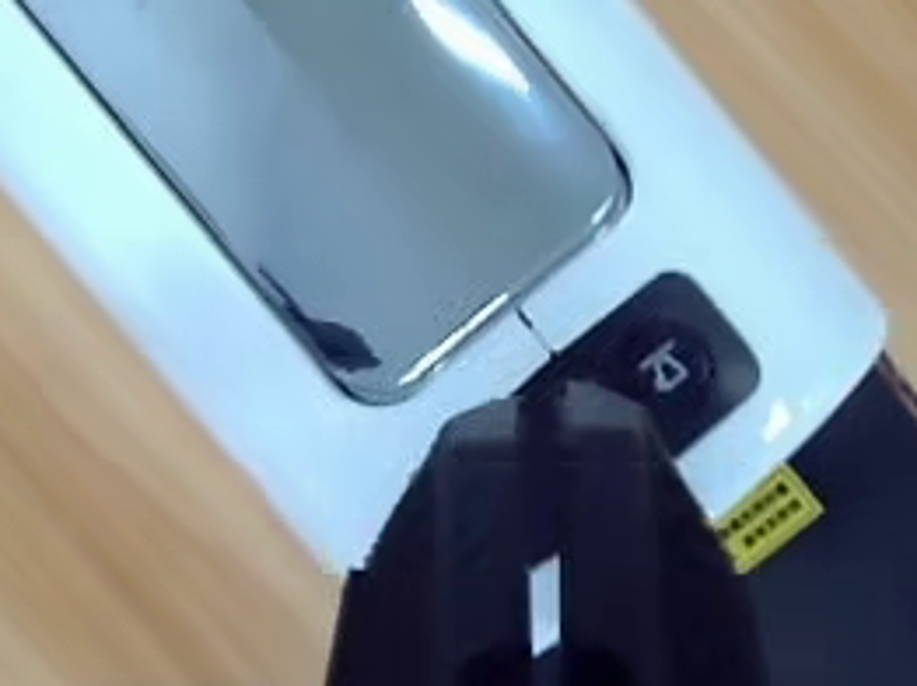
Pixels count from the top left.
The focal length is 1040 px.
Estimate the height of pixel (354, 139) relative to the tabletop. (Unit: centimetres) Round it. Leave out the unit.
22
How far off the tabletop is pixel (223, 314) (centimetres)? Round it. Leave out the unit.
21
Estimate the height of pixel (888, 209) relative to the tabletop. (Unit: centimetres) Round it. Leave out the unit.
0
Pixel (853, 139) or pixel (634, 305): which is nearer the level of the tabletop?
pixel (853, 139)
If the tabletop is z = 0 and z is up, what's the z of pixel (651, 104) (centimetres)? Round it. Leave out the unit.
21
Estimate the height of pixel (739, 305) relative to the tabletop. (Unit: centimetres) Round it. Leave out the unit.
22
